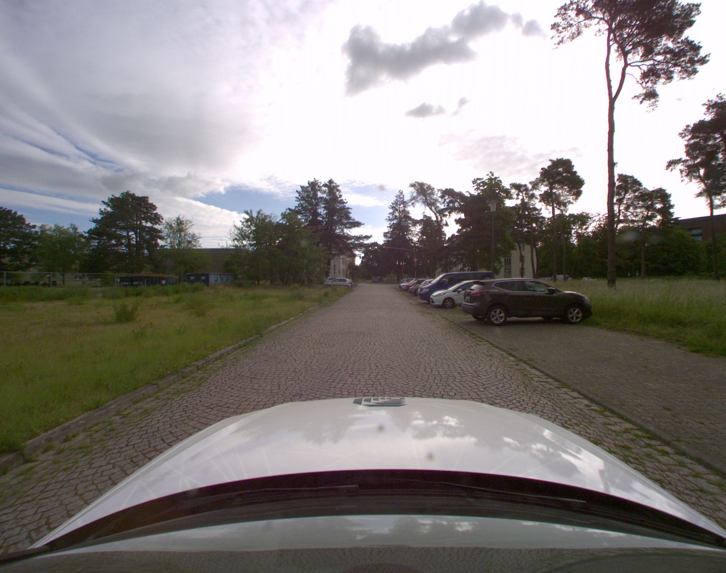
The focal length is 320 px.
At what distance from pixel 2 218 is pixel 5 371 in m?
96.9

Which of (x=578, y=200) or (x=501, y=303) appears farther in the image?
(x=578, y=200)

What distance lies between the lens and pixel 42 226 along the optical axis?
69.3m

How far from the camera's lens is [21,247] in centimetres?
6814

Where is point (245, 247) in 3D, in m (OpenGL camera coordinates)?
(-15.27, 5.07, -42.03)

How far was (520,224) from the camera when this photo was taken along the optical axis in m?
72.5

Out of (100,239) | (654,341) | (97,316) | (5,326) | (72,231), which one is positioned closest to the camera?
(654,341)

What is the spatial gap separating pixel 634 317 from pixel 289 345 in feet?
32.3

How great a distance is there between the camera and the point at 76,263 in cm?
6824

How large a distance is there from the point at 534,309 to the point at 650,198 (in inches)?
2568

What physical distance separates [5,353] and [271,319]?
5989mm

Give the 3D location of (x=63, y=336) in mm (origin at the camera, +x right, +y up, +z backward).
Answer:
(-7815, -1293, -8672)

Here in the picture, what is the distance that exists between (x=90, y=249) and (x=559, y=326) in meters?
79.0

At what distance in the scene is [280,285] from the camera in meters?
40.6

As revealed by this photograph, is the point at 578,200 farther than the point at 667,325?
Yes

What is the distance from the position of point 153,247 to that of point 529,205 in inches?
3047

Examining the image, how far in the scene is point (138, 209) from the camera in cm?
6385

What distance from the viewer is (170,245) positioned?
66441 mm

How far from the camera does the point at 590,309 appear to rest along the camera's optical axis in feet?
34.5

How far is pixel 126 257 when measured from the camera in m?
60.3

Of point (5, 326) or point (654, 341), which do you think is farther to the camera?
point (5, 326)

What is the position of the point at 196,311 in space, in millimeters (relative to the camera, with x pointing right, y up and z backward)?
(-6656, -968, -13078)

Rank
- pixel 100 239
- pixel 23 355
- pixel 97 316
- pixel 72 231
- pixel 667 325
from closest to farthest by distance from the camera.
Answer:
pixel 23 355, pixel 667 325, pixel 97 316, pixel 100 239, pixel 72 231
